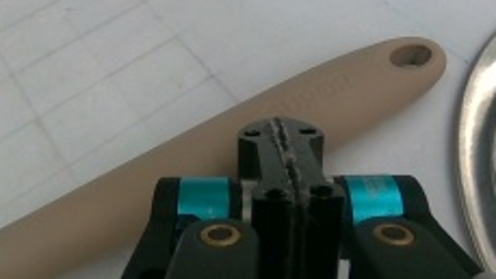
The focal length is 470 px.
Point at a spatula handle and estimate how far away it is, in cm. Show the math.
Location: (94, 230)
Endpoints: (85, 184), (117, 248)
Size in the image = √((117 - 85)² + (248 - 184)²) = 72 px
Real size ≈ 1.5 cm
Distance from the camera = focal length · real size / size in the image = 470 · 1.5 / 72 = 9.8 cm
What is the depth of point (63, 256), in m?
0.098
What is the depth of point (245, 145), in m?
0.087
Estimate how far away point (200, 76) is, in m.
0.137
